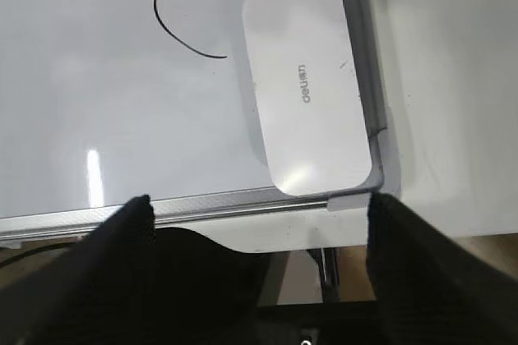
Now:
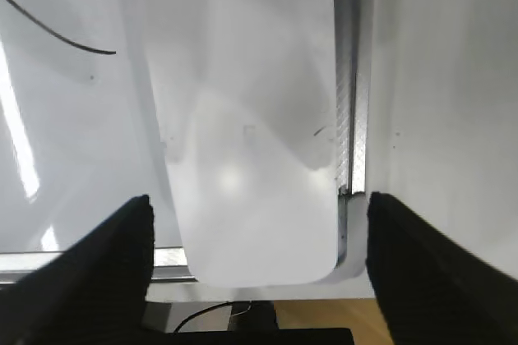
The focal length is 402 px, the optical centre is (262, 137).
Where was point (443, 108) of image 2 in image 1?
[436, 71]
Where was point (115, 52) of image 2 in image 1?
[226, 57]
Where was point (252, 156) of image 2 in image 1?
[305, 85]
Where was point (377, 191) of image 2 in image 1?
[403, 139]
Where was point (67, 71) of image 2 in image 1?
[199, 72]
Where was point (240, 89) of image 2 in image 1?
[295, 46]
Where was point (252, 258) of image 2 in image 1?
[312, 162]
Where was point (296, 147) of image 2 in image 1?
[330, 76]
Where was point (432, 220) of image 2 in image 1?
[451, 159]
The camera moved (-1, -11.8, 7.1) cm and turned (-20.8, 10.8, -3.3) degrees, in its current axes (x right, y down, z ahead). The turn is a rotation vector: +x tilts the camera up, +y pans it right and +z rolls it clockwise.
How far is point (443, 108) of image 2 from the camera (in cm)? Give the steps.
Same point in image 1: (436, 71)
Lens distortion: small
Without the rotation = (436, 71) rotated by (20.8, -10.8, 3.3) degrees = (375, -77)
Shift in y = -77 - 108 = -185 px
Pixels from centre = -77 - 137 = -214 px
Depth = (focal length * move down - pixels from centre * move ahead) / shift = (402 * (-11.8) - (-214) * 7.1) / (-185) = (-4743.6 - (-1519.4)) / (-185) = -3224.2 / (-185) = 17.4 cm
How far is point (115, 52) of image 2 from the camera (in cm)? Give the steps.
Same point in image 1: (226, 57)
Lens distortion: small
Without the rotation = (226, 57) rotated by (20.8, -10.8, 3.3) degrees = (145, -127)
Shift in y = -127 - 52 = -179 px
Pixels from centre = -127 - 137 = -264 px
Depth = (focal length * move down - pixels from centre * move ahead) / shift = (402 * (-11.8) - (-264) * 7.1) / (-179) = (-4743.6 - (-1874.4)) / (-179) = -2869.2 / (-179) = 16.0 cm
